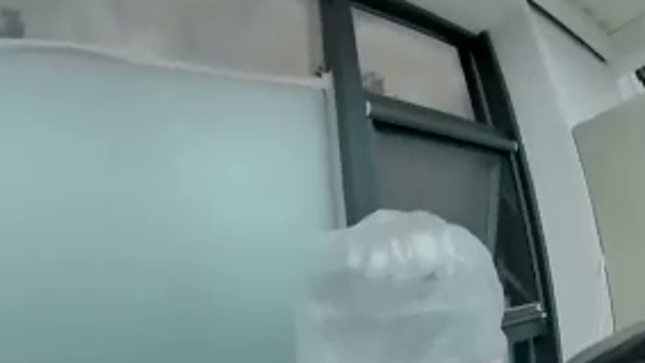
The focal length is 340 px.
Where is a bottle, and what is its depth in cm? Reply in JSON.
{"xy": [397, 313], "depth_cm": 33.0}
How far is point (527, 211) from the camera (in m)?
1.463
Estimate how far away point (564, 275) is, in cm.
133.1
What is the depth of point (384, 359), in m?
0.323
